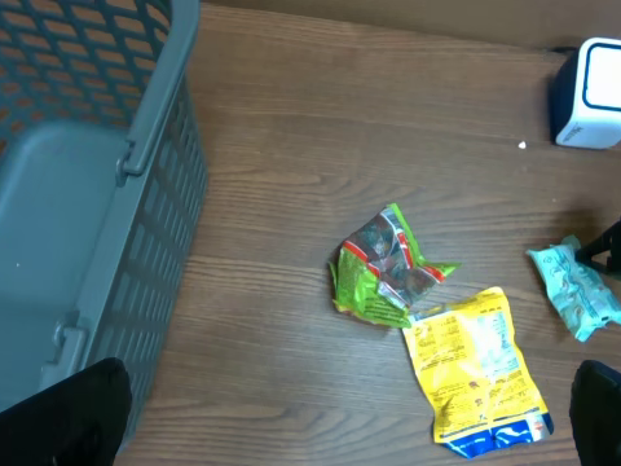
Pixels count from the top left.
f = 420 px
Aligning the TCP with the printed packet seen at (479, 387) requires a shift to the right.
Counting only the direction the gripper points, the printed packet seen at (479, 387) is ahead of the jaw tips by 0.281 meters.
